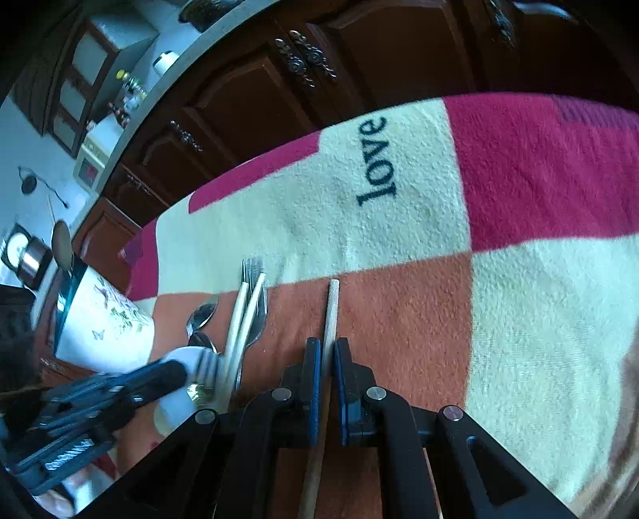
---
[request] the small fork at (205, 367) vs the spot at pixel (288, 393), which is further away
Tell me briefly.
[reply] The small fork at (205, 367) is farther.
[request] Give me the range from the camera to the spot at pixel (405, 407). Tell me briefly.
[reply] Around 0.070 m.
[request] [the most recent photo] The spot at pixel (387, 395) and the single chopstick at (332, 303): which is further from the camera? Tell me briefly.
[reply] The single chopstick at (332, 303) is further.
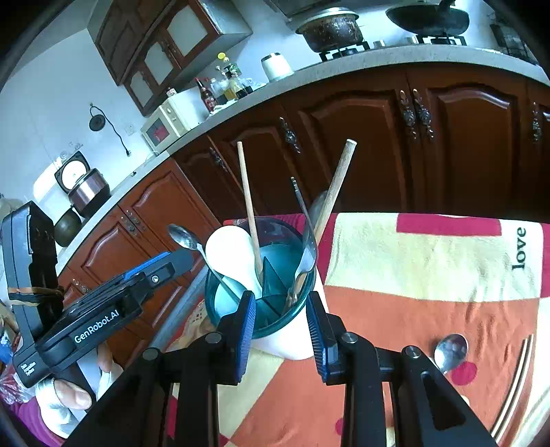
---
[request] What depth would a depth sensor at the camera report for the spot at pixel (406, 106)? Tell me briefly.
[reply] 0.393 m, roughly.
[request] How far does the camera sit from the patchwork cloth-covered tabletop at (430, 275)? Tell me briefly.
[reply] Depth: 0.216 m.
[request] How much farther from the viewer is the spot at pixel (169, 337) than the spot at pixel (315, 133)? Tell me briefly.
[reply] Close to 0.501 m.
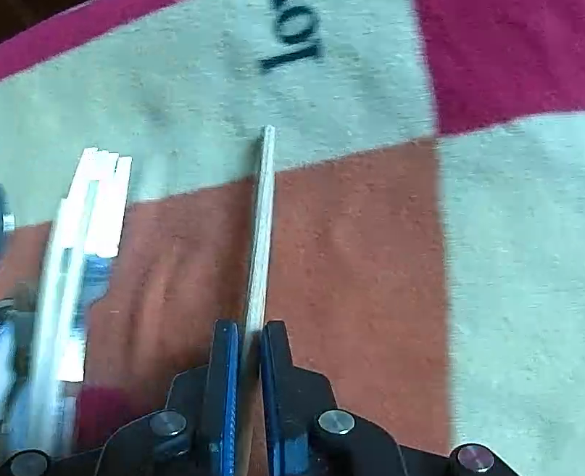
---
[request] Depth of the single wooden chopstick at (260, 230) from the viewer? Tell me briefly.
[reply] Looks like 0.147 m.
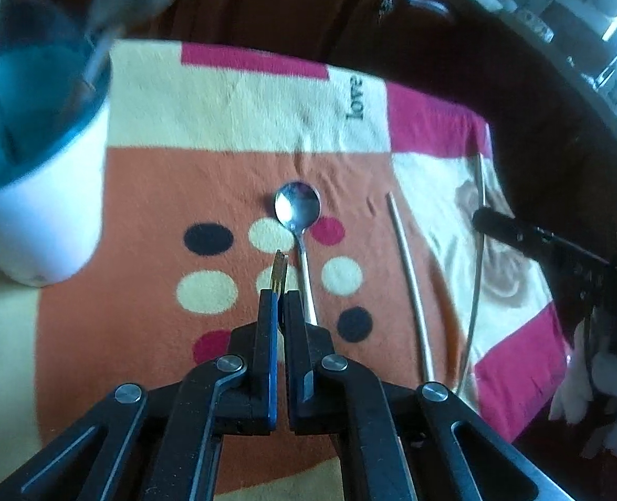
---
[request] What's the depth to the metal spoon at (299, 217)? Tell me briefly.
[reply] Approximately 0.260 m.
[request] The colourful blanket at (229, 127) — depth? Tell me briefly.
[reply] That's 0.275 m.
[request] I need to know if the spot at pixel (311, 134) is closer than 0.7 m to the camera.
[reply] yes
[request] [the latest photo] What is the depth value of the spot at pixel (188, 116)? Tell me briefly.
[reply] The spot at pixel (188, 116) sits about 0.255 m away.
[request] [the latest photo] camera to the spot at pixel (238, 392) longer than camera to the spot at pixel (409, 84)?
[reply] no
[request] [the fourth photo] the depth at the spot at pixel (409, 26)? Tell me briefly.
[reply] The camera is 0.670 m from the spot at pixel (409, 26).
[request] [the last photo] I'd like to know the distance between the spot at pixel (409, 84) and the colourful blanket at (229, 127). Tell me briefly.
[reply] Around 0.802 m.
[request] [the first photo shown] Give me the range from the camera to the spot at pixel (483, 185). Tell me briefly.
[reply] Around 0.100 m.
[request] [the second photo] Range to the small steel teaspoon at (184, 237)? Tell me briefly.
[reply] About 0.207 m from the camera.
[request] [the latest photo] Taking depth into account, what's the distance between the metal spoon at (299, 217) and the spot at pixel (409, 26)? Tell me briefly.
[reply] Close to 0.742 m.
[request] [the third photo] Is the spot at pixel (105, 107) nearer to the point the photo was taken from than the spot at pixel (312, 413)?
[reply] no
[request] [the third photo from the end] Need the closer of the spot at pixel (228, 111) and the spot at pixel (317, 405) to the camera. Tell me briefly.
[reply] The spot at pixel (317, 405), by the look of it.
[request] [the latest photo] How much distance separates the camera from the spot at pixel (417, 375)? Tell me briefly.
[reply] I'd estimate 0.241 m.
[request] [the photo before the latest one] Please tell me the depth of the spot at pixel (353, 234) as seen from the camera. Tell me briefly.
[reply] About 0.146 m.
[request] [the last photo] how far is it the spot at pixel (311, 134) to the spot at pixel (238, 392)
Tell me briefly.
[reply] About 0.288 m.
